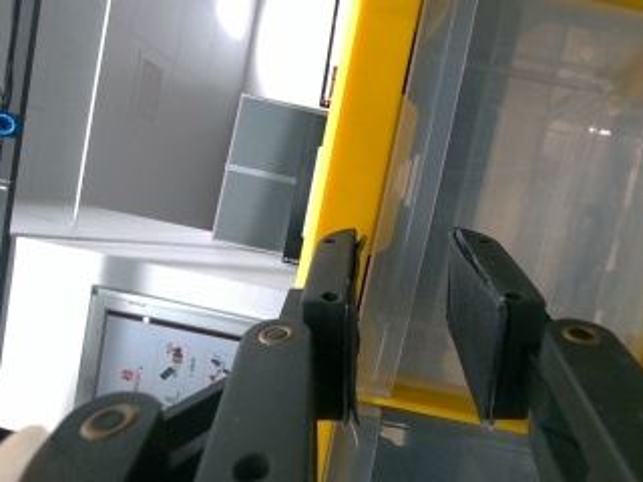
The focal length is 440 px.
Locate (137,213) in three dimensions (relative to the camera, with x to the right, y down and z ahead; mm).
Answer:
(-1084, -161, 2697)

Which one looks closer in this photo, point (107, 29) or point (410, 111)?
point (410, 111)

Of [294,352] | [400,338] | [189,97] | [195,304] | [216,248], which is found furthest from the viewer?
[189,97]

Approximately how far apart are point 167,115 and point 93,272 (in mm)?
1718

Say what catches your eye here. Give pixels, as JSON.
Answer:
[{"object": "clear drawer", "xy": [557, 181]}]

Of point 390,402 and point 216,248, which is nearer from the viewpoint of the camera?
point 390,402

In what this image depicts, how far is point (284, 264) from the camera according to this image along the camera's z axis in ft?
5.820

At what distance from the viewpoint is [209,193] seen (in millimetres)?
3376

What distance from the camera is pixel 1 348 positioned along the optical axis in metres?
1.499

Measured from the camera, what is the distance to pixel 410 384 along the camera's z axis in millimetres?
104

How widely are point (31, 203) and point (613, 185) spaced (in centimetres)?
241.0

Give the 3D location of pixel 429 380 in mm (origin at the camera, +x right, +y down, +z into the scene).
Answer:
(26, 34, 103)

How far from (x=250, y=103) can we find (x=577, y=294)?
2016 millimetres

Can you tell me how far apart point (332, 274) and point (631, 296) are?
0.231 feet

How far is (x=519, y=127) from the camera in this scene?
98 mm

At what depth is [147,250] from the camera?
162.6 cm

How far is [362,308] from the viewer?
0.307ft

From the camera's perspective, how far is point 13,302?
1.487 m
